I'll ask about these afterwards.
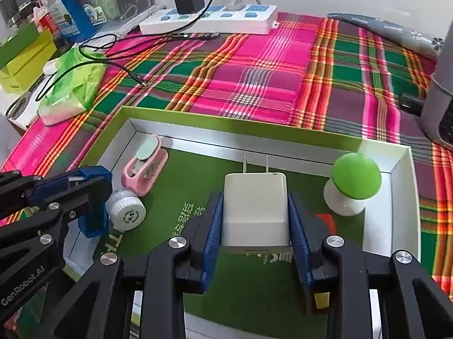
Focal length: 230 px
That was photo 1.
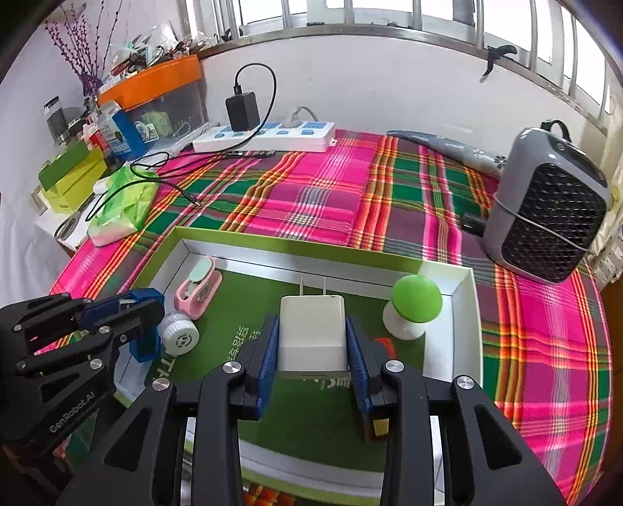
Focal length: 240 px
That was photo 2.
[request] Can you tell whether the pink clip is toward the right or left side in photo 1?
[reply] left
